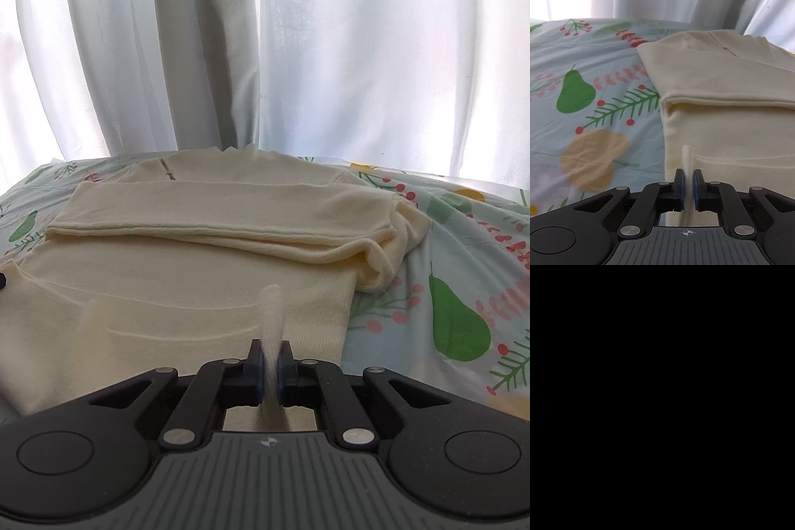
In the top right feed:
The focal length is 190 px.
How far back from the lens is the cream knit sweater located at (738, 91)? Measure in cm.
25 cm.
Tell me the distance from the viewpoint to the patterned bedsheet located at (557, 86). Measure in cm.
25 cm.
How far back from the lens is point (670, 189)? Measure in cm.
10 cm.
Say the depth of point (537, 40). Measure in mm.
306 mm.
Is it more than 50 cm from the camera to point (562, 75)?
No.
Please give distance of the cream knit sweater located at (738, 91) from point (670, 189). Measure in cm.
19 cm.
